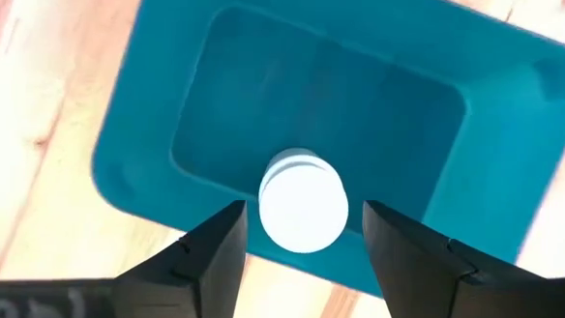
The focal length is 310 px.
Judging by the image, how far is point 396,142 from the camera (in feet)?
0.645

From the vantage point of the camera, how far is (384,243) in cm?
9.0

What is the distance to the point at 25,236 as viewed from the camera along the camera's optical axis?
199mm

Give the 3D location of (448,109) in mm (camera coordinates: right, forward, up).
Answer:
(104, 195, 31)

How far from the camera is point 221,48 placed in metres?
0.190

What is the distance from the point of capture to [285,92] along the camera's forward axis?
0.634ft

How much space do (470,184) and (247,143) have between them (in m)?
0.135

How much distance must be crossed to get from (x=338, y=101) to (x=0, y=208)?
0.224 meters

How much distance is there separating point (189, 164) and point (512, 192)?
0.176m

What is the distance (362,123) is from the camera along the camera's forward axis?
195 mm

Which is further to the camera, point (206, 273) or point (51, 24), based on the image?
point (51, 24)

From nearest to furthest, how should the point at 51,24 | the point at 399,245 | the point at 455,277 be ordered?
1. the point at 455,277
2. the point at 399,245
3. the point at 51,24

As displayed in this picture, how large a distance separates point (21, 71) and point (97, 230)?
108 mm

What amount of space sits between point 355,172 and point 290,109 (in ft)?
0.186

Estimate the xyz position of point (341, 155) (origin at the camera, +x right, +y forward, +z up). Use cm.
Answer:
(3.7, 19.7, 0.2)

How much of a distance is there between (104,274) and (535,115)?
26.2 cm

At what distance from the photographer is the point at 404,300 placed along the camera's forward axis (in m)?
0.080

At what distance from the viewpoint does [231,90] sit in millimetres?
193

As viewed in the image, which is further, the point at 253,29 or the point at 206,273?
the point at 253,29

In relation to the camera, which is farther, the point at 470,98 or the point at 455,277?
the point at 470,98

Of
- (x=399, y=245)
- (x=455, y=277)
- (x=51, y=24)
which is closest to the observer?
(x=455, y=277)

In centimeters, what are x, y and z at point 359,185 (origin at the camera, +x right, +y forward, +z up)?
(4.9, 19.9, -1.7)

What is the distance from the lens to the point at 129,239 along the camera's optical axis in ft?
0.656
